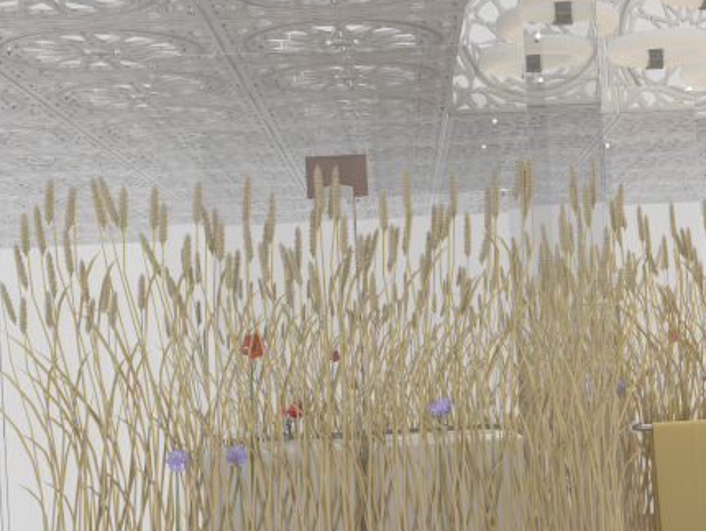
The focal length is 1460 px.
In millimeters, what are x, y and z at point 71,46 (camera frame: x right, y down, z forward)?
(-805, -627, 4366)

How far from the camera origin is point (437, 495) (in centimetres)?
424

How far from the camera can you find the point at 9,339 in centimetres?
432

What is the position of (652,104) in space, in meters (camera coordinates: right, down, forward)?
(1.15, -0.62, 5.55)

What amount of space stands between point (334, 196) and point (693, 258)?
182cm

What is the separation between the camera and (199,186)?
433cm

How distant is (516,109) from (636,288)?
144 centimetres

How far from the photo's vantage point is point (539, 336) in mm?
4261

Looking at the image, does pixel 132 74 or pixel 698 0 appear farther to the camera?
pixel 698 0

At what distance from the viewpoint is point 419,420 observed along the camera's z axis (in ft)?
14.0

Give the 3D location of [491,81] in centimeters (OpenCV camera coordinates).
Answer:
(41, -54, 432)

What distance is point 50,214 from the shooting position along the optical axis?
171 inches

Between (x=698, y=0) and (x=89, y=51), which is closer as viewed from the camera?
(x=89, y=51)

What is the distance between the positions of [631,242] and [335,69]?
169 cm

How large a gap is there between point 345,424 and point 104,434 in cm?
69

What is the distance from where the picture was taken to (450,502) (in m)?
4.24

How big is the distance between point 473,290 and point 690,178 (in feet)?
5.31

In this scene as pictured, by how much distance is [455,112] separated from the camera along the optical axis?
431 cm

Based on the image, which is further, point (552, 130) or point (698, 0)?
point (698, 0)

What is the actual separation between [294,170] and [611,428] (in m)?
1.20

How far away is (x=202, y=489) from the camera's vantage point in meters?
4.27
